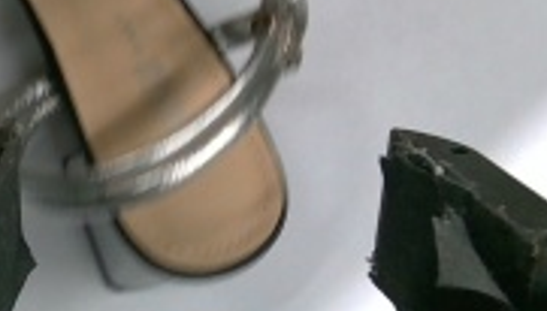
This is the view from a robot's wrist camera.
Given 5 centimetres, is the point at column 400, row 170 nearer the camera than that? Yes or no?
No
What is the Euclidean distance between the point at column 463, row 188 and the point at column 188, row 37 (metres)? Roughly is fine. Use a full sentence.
Measured in 3D, the distance from the point at column 463, row 188 to the point at column 188, row 37 is 0.14 metres.
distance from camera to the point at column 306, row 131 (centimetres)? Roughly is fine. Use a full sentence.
In this image, the depth of the point at column 306, row 131 is roughly 26 centimetres.
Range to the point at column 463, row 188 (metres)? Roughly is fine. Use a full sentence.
In camera coordinates, the point at column 463, row 188 has a depth of 0.09 metres.
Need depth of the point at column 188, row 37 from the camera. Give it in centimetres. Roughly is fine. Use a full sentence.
The distance from the camera to the point at column 188, row 37 is 22 centimetres.
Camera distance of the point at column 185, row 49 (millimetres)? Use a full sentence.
The distance between the lens and the point at column 185, row 49 is 214 millimetres.
